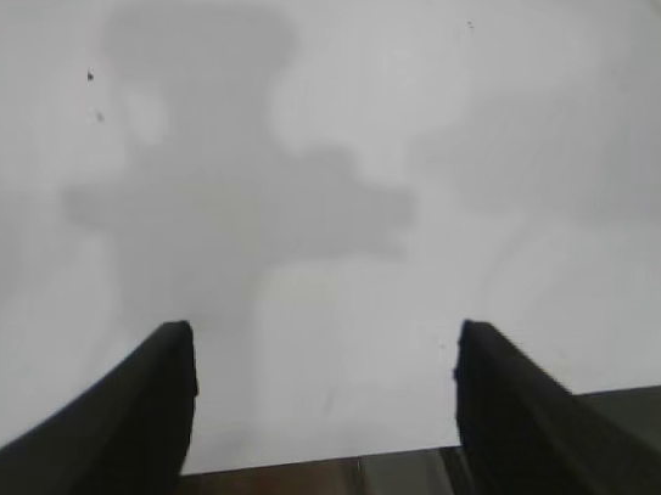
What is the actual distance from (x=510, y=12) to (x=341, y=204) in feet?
0.392

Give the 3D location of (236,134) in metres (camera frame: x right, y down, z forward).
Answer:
(-0.045, -0.054, 0.300)

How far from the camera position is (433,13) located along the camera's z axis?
29.0 cm

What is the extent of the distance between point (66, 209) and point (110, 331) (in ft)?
0.214

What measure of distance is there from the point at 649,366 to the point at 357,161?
19.0cm

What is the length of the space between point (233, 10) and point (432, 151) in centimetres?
11.5

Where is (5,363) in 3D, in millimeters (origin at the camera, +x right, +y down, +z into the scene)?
(-166, 59, 325)

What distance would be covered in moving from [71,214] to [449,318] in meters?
0.196

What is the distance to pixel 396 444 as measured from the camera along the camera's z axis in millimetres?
343

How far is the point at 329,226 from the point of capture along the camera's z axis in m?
0.313

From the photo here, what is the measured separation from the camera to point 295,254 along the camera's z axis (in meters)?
0.316

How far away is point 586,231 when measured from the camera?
0.317 m

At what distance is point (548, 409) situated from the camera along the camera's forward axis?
0.303 feet

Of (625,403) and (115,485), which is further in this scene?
(625,403)

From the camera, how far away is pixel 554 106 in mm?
302

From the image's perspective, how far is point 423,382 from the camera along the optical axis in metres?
0.335

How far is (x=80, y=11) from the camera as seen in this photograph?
0.284 metres

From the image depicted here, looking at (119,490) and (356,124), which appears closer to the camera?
(119,490)

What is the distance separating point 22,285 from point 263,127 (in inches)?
5.68

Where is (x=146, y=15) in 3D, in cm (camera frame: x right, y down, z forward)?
(-8.4, -10.7, 28.5)

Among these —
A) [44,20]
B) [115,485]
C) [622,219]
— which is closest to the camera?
[115,485]

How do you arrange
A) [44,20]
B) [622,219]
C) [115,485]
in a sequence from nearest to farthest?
1. [115,485]
2. [44,20]
3. [622,219]

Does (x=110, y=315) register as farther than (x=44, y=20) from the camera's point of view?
Yes
